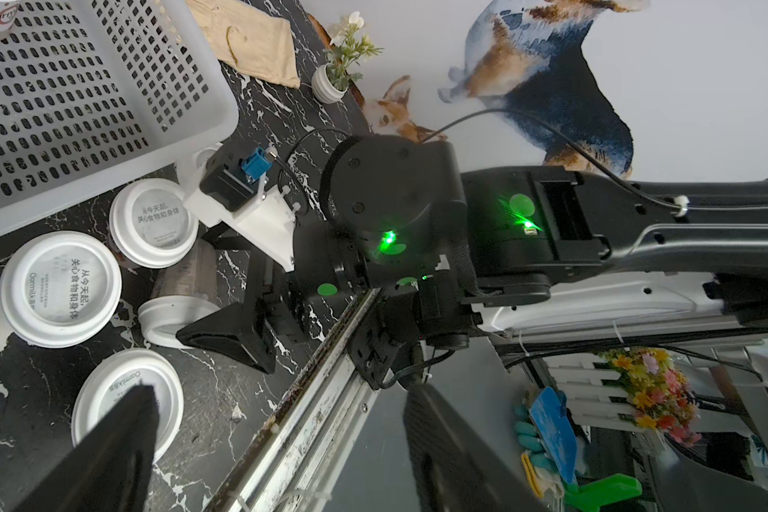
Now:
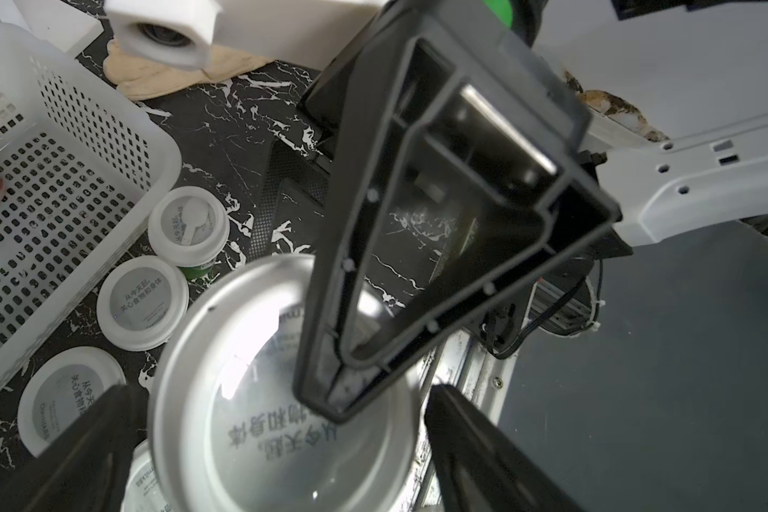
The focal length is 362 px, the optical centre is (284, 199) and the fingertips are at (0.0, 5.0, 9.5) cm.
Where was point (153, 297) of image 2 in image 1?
[166, 222]
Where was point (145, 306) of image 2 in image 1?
[157, 227]
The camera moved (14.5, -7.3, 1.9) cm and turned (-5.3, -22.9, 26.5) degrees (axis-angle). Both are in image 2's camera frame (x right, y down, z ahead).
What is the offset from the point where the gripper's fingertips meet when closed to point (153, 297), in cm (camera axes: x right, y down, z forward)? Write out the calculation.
Match in image 1: (166, 222)
Lens distortion: small
Without the rotation = (166, 222) rotated by (5.3, 22.9, -26.5) degrees = (324, 205)
Parallax in x = 324 - 153 = 171 px
Pixels from centre = 324 - 284 = 40 px
Depth = (focal length * move right - pixels from centre * move ahead) / parallax = (362 * 14.5 - 40 * 1.9) / 171 = (5249 - 76) / 171 = 5173 / 171 = 30.3 cm
Right of the camera ~ -11.0 cm
Down from the camera ~ 7.7 cm
From the fingertips = (right, down, depth) - fingertips = (-11.0, 7.7, 30.3) - (0.0, 5.0, 9.5) = (-11.0, 2.7, 20.8) cm
Would the fingertips close on that exact spot? no
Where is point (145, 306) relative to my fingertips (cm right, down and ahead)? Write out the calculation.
Match in image 1: (157, 227)
Lens distortion: small
Without the rotation = (157, 227) rotated by (5.3, 22.9, -26.5) degrees = (319, 212)
Parallax in x = 319 - 145 = 174 px
Pixels from centre = 319 - 284 = 35 px
Depth = (focal length * move right - pixels from centre * move ahead) / parallax = (362 * 14.5 - 35 * 1.9) / 174 = (5249 - 66.5) / 174 = 5182.5 / 174 = 29.8 cm
Right of the camera ~ -11.5 cm
Down from the camera ~ 8.3 cm
From the fingertips = (right, down, depth) - fingertips = (-11.5, 8.3, 29.8) - (0.0, 5.0, 9.5) = (-11.5, 3.3, 20.3) cm
Would the fingertips close on that exact spot? no
